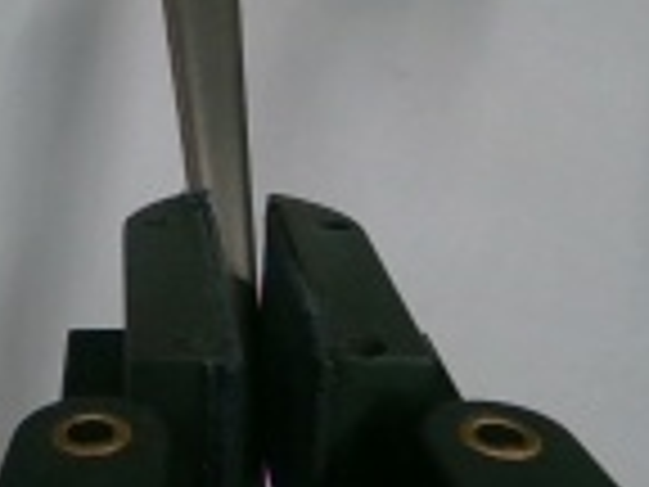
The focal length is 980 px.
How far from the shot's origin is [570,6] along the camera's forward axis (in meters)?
0.23

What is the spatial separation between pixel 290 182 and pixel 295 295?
0.10 m

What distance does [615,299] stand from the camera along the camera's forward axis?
0.19 meters

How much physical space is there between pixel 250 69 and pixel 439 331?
6.4 centimetres

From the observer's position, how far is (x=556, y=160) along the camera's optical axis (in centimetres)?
20.7

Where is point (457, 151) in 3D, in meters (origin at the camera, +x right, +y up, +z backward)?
(0.025, 0.018, -0.202)

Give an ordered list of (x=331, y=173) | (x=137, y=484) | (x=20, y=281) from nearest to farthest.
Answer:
(x=137, y=484)
(x=20, y=281)
(x=331, y=173)

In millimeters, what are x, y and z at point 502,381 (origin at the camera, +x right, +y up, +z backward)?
(30, -24, -180)

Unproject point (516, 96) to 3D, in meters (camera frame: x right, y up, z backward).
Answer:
(0.039, 0.031, -0.213)

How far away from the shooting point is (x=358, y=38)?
210 mm

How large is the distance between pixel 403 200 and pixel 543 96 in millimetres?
43

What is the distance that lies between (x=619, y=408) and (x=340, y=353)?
11.7 cm

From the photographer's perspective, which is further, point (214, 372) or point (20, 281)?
point (20, 281)

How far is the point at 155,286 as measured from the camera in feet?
0.29

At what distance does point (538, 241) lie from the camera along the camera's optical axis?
7.71 inches

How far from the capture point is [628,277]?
19.7cm

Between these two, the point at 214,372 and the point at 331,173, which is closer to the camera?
the point at 214,372

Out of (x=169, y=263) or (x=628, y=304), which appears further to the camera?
(x=628, y=304)

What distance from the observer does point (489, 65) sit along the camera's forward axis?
0.21 meters

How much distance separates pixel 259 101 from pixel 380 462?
0.13 metres

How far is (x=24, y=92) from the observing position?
0.18m

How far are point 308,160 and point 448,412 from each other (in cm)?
12.0

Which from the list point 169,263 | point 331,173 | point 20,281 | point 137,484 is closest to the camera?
point 137,484
